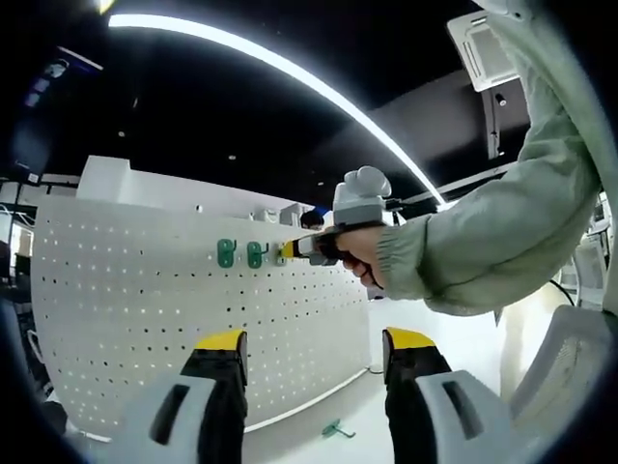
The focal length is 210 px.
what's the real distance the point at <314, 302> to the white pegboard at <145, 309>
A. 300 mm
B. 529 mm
A.

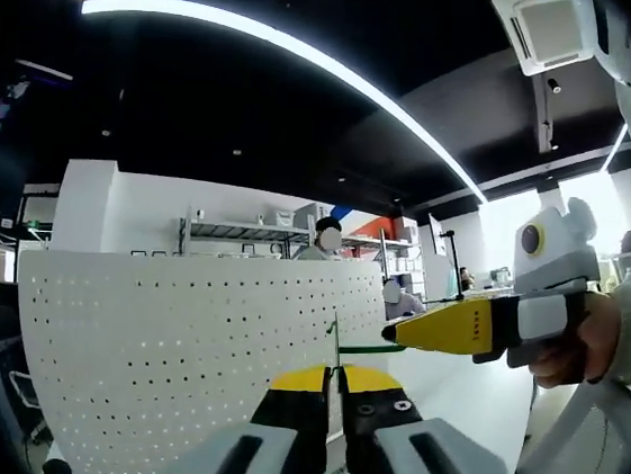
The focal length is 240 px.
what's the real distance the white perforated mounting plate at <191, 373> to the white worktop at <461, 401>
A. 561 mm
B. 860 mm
A.

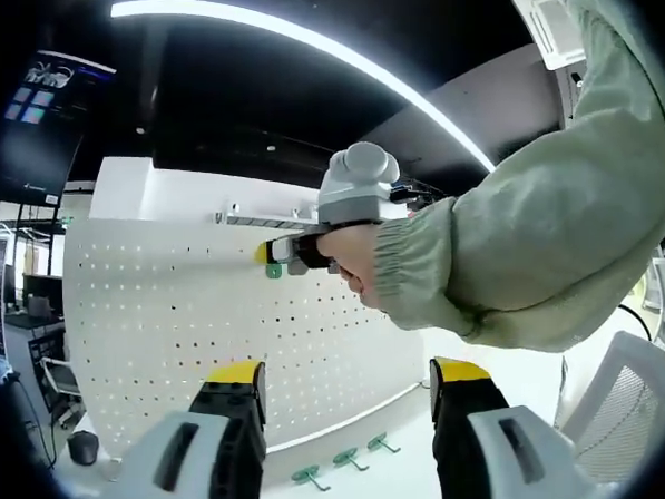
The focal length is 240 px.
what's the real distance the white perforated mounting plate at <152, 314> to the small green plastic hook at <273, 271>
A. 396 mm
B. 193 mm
B.

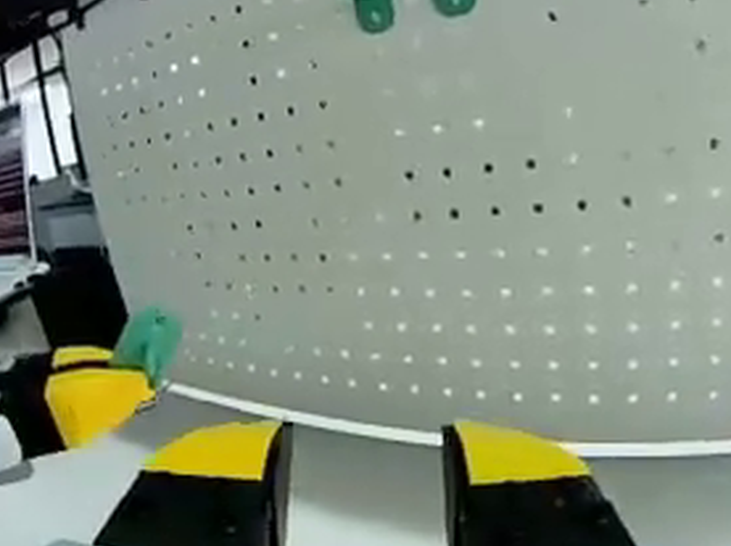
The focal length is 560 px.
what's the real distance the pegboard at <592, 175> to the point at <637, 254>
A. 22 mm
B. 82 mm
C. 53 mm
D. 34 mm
C.

